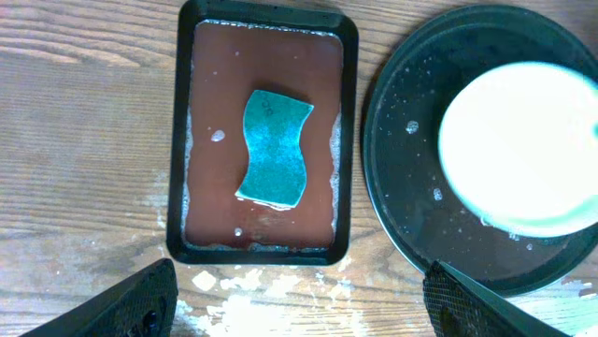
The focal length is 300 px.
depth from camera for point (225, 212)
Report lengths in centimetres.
Around 33.8 centimetres
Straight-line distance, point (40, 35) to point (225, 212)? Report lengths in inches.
Around 10.6 inches
